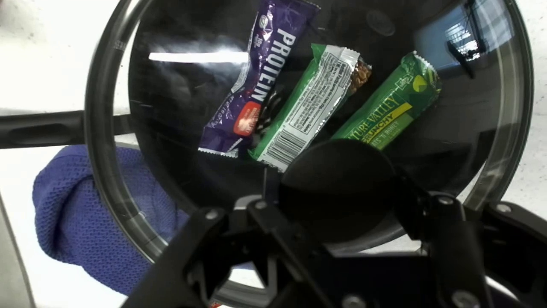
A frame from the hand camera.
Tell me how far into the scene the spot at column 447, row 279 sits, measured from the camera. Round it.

About 7 cm.

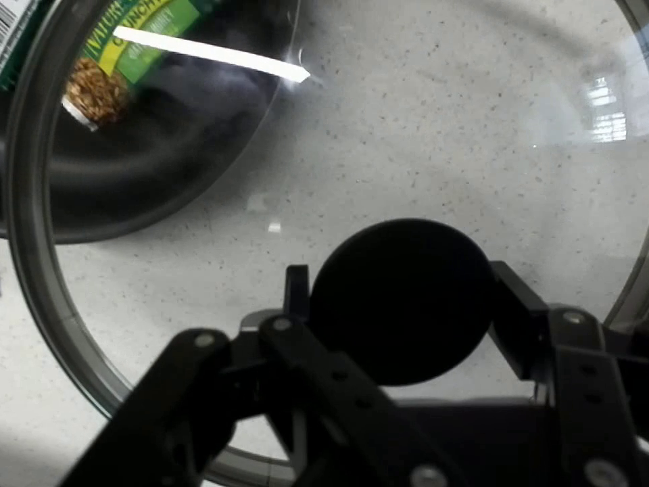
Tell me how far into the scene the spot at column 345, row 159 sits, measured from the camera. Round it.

About 30 cm.

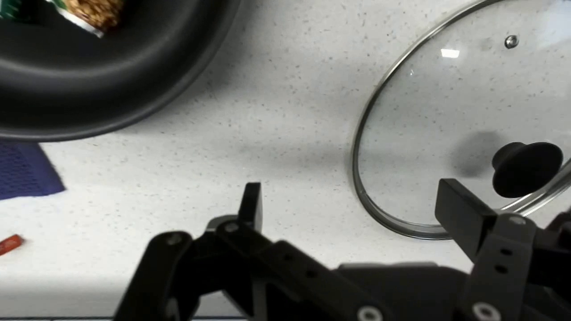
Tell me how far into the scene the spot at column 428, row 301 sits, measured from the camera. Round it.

About 8 cm.

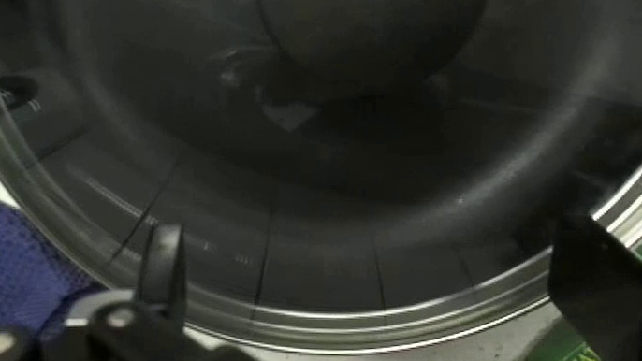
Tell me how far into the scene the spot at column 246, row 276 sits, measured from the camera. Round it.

About 29 cm.

